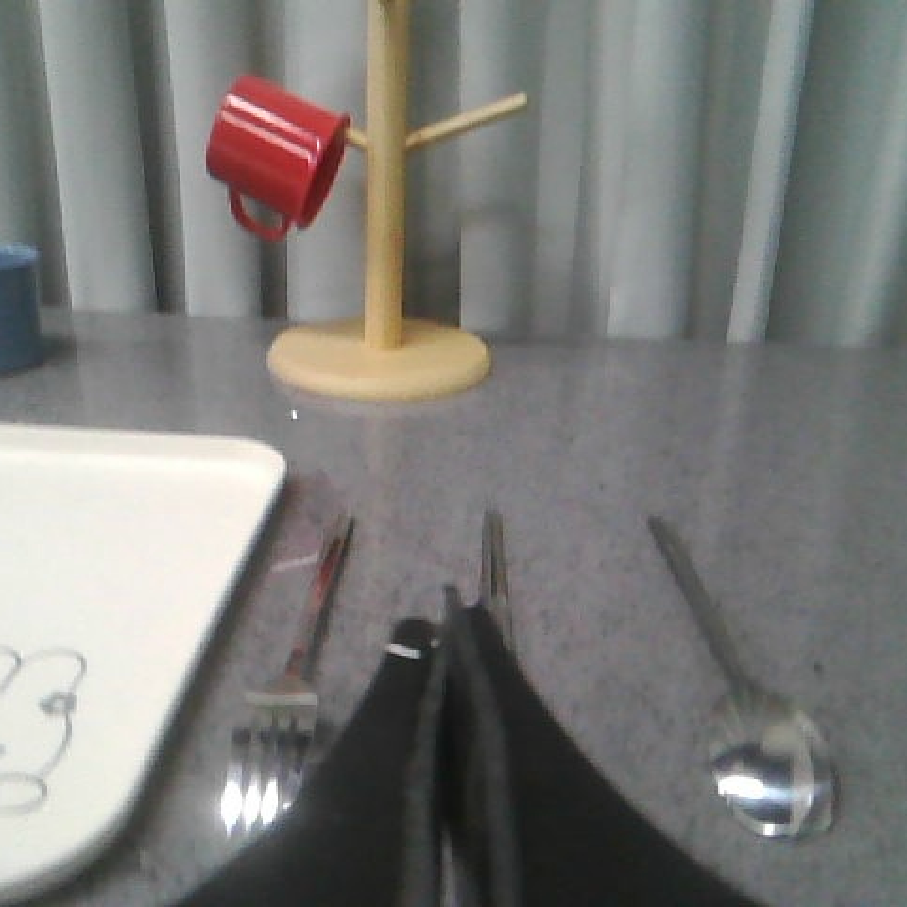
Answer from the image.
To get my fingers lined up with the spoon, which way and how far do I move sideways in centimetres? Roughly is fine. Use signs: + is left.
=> -10
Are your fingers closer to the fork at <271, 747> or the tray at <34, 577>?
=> fork
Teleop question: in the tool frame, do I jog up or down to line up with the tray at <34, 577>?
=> down
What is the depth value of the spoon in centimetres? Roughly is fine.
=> 28
